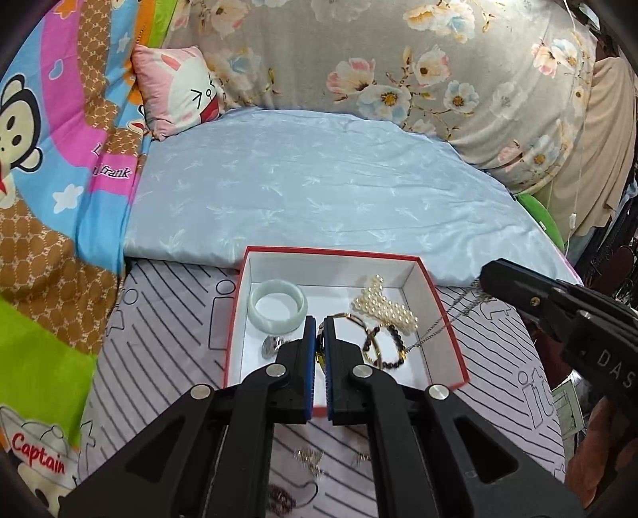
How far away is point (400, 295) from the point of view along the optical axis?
1.134 ft

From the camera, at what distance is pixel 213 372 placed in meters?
0.22

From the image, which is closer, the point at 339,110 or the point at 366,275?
the point at 366,275

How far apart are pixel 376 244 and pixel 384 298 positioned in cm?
9.6

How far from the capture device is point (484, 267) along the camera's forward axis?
0.374ft

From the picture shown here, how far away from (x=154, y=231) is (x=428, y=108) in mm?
1059

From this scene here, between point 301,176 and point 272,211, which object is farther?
point 301,176

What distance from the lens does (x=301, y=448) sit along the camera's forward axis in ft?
0.60

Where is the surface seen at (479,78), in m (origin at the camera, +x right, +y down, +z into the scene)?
(0.669, -0.751, 0.642)

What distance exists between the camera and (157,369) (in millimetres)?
207

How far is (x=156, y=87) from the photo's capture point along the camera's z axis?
1.557 ft

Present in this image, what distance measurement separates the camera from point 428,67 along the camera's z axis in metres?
0.67

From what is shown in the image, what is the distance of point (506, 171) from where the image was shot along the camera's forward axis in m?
0.86

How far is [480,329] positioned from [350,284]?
22.4 cm

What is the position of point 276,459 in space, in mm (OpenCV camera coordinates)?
(-40, 189, 171)

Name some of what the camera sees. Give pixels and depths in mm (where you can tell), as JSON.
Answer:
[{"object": "dark bead bracelet", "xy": [393, 351]}, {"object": "red box", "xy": [330, 255], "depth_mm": 302}, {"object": "thin gold bangle", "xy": [352, 317]}, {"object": "pale jade bangle", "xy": [278, 306]}, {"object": "pink pillow", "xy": [179, 87], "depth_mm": 530}, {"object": "light blue quilt", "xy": [319, 187], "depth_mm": 464}]

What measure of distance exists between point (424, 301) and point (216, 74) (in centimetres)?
104.5

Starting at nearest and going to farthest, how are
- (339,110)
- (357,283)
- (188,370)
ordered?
(188,370)
(357,283)
(339,110)
